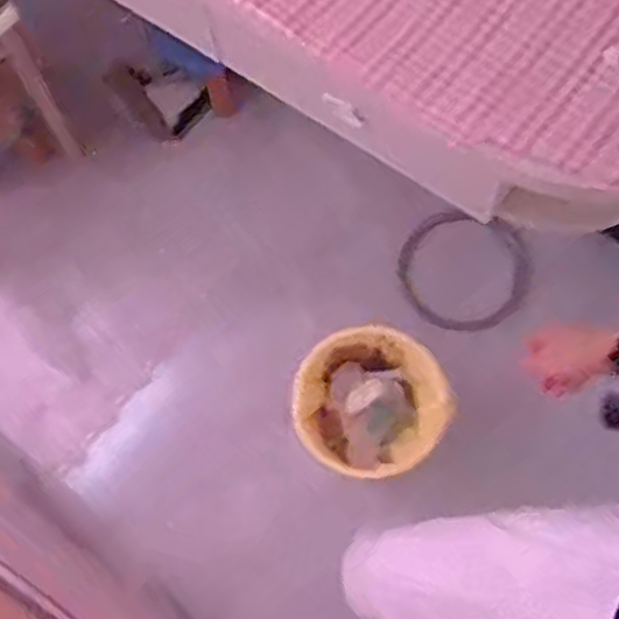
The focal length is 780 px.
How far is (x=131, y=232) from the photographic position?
1.847 meters

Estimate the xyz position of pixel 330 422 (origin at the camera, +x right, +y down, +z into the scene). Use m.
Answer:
(0.037, 0.198, 1.359)

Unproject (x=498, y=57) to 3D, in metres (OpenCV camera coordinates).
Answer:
(0.212, -0.283, 0.881)

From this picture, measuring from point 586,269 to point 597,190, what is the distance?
83.3cm

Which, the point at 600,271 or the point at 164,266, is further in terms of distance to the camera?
the point at 164,266

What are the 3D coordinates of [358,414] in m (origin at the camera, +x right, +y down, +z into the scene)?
(0.086, 0.184, 1.365)

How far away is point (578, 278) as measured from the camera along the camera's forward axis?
1647mm

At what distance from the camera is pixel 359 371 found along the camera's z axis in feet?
4.669

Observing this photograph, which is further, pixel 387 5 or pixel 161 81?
pixel 161 81

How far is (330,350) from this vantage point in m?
1.378

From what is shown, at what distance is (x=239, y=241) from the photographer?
1.880m

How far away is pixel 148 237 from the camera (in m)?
1.860

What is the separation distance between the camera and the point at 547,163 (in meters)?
0.836

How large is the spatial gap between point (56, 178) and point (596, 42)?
1.231 metres

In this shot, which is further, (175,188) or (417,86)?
(175,188)

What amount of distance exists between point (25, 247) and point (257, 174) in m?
0.553

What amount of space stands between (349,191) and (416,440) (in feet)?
2.311

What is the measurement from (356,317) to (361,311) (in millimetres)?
21

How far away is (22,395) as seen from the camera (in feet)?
6.630

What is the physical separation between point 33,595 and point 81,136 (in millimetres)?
1005

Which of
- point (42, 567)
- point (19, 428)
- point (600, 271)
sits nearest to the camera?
point (42, 567)

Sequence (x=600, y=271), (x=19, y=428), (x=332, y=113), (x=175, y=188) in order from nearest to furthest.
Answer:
(x=332, y=113)
(x=600, y=271)
(x=175, y=188)
(x=19, y=428)

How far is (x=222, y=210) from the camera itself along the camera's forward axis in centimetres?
185.5
